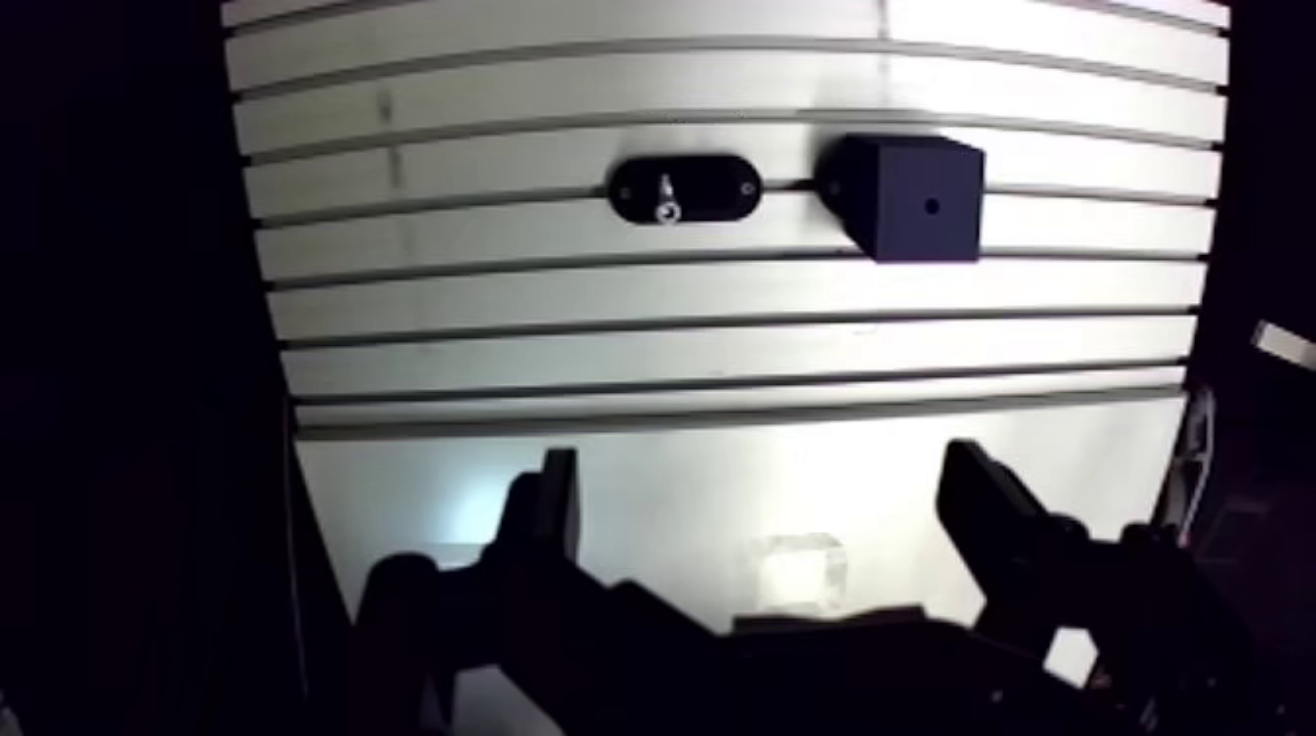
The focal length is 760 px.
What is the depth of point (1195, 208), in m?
0.497
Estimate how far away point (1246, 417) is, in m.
1.687
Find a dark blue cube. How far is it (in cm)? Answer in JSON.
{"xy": [911, 194], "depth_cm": 43.6}
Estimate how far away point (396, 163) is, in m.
0.499
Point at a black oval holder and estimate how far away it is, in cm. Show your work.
Location: (680, 192)
Edges: (605, 191), (760, 186)
Apparent span = sqrt((760 - 605)^2 + (191 - 186)^2) = 155 px
Actual span ≈ 10.5 cm
Distance = focal length * actual span / apparent span = 760 * 10.5 / 155 = 51.5 cm
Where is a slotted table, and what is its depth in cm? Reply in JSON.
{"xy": [588, 353], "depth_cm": 55.9}
